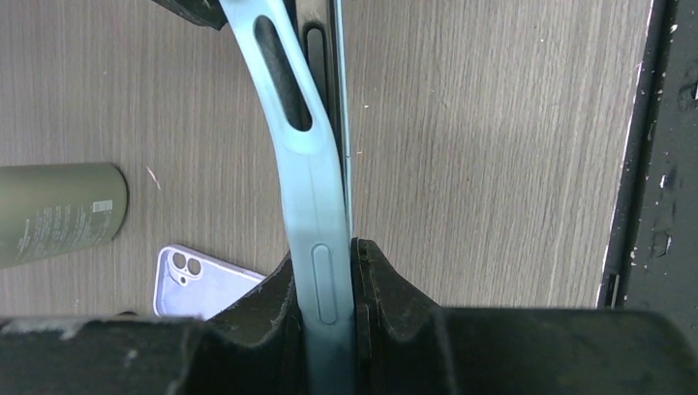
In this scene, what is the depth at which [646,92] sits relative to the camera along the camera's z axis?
0.838ft

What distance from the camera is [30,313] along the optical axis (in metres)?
0.472

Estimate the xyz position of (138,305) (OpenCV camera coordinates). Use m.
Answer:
(-0.209, 0.107, 0.413)

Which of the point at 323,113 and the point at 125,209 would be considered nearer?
the point at 323,113

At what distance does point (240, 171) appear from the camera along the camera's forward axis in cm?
35.6

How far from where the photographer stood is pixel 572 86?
0.873ft

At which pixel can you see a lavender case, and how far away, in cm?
(201, 284), 38.0 cm

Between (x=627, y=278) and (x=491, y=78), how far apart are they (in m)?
0.156

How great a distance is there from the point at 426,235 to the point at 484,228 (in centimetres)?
4.1

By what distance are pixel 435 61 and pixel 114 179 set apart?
0.999 ft

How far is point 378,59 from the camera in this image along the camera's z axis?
1.003 ft

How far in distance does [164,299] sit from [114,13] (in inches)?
10.74

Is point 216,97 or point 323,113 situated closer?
point 323,113

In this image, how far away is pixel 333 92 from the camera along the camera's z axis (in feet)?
0.247

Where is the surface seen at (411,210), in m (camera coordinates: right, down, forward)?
(0.046, 0.010, 0.311)

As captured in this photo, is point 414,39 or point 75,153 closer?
point 414,39

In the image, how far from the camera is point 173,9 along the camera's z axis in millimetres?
80

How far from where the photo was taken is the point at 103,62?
39.3cm
